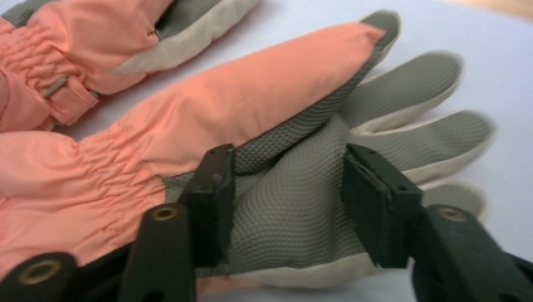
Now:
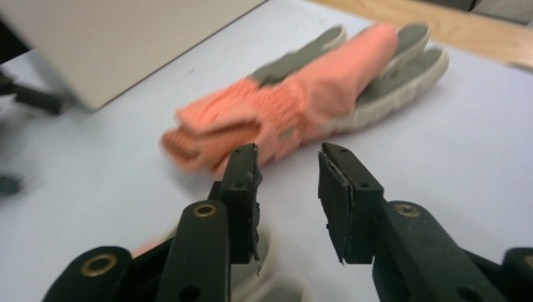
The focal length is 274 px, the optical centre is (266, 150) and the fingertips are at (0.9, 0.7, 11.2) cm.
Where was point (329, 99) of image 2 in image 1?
[107, 29]
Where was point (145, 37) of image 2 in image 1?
out of view
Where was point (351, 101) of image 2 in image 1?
[144, 28]
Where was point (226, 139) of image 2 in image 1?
out of view
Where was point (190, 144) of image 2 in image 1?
out of view
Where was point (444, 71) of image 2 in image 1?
out of view
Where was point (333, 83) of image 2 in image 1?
[103, 5]
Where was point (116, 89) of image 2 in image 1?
out of view
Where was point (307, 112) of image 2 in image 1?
[78, 53]
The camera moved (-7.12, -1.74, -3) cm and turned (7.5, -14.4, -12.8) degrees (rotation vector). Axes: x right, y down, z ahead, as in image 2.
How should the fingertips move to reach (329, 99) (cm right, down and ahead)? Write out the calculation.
Same point in image 1: (107, 29)
Lens distortion: small
Corrected for the turn = (107, 29) rotated by (-7.5, 14.4, 12.8) degrees = (216, 58)
Shift in x = 216 - 329 = -113 px
Pixels from centre = 216 - 266 = -50 px
Depth = (focal length * move right - pixels from centre * move ahead) / shift = (274 * (-7.12) - (-50) * (-3)) / (-113) = (-1950.88 - 150) / (-113) = -2100.88 / (-113) = 18.6 cm
Right of the camera = (x - centre x) * depth / focal length = (329 - 266) * 18.6 / 274 = 4.3 cm
Down from the camera = (y - centre y) * depth / focal length = (99 - 150) * 18.6 / 274 = -3.5 cm
Offset = (right, down, depth) - fingertips = (4.3, -3.5, 18.6) - (0.9, 0.7, 11.2) = (3.4, -4.2, 7.4) cm
Would the fingertips close on that exact spot? no
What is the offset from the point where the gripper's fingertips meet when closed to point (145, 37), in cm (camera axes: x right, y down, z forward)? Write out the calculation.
Same point in image 1: out of view, so can't triangulate
Depth ≈ 28.0 cm
Right of the camera ≈ -12.4 cm
Down from the camera ≈ -11.7 cm
Offset = (right, down, depth) - fingertips = (-12.4, -11.7, 28.0) - (0.9, 0.7, 11.2) = (-13.3, -12.4, 16.8) cm
Would the fingertips close on that exact spot? no
